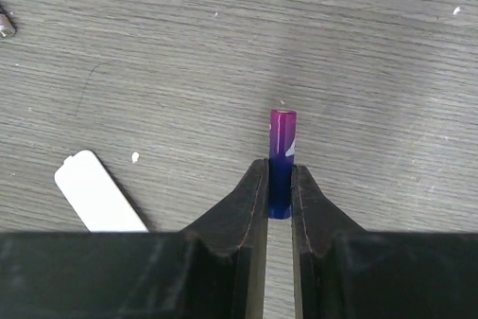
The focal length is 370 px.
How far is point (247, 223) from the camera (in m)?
0.086
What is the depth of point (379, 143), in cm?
18.0
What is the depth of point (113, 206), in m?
0.191
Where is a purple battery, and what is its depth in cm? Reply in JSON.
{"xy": [281, 146], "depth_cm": 14.0}
